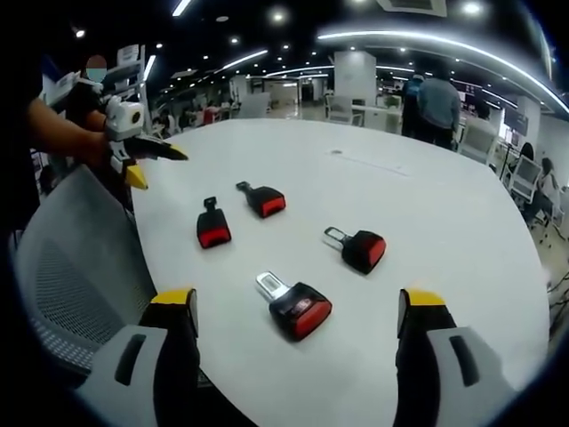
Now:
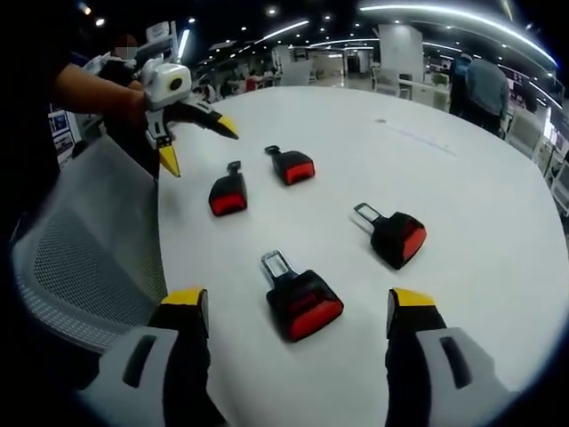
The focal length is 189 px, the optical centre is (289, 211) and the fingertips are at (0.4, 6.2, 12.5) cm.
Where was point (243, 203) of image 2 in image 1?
[227, 235]
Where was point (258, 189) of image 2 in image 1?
[237, 223]
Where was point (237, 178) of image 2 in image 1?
[218, 213]
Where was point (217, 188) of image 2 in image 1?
[201, 223]
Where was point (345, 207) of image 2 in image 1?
[316, 232]
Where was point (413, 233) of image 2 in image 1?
[375, 245]
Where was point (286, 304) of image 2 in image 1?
[287, 311]
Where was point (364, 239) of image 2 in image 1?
[335, 255]
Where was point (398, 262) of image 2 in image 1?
[367, 269]
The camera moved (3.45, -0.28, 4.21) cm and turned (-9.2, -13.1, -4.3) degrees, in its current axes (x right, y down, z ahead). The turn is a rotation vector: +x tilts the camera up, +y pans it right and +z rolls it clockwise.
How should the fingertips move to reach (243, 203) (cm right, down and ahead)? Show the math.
Match in image 1: (227, 235)
Lens distortion: small
Without the rotation = (227, 235) rotated by (9.2, 13.1, 4.3) degrees = (272, 201)
Disparity in x = 272 − 243 = 29 px
Pixels from centre = 272 − 289 = -17 px
Depth = (focal length × move right − pixels from centre × move ahead) ÷ disparity = (189 × 3.45 − (-17) × 4.21) ÷ 29 = (652.05 − (-71.57)) ÷ 29 = 723.62 ÷ 29 = 25.0 cm
Right of the camera ≈ -6.3 cm
Down from the camera ≈ -1.1 cm
From the fingertips = (right, down, depth) − fingertips = (-6.3, -1.1, 25.0) − (0.4, 6.2, 12.5) = (-6.7, -7.3, 12.5) cm
Would closing now pinch that exact spot? no
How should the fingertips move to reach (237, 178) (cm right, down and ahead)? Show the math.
Match in image 1: (218, 213)
Lens distortion: too large to triangulate
Depth by eye ≈ 28.4 cm
Right of the camera ≈ -8.1 cm
Down from the camera ≈ -5.2 cm
From the fingertips = (right, down, depth) − fingertips = (-8.1, -5.2, 28.4) − (0.4, 6.2, 12.5) = (-8.5, -11.4, 15.9) cm
Would closing now pinch that exact spot? no
